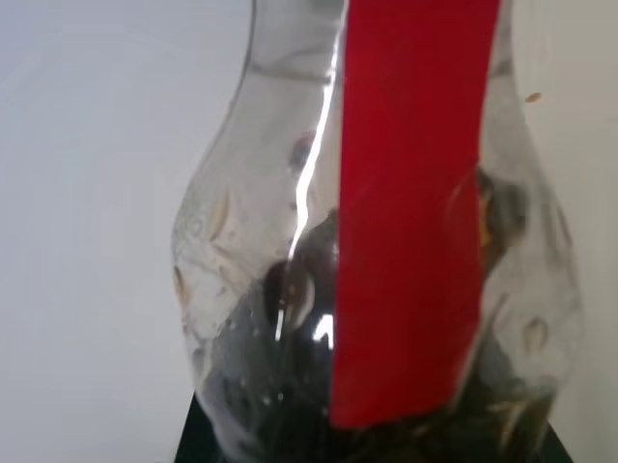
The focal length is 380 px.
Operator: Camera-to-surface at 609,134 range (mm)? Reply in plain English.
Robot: About 253 mm from the camera.
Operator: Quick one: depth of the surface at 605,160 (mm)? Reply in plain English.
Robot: About 247 mm from the camera.
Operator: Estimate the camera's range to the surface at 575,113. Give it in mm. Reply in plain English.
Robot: About 278 mm.
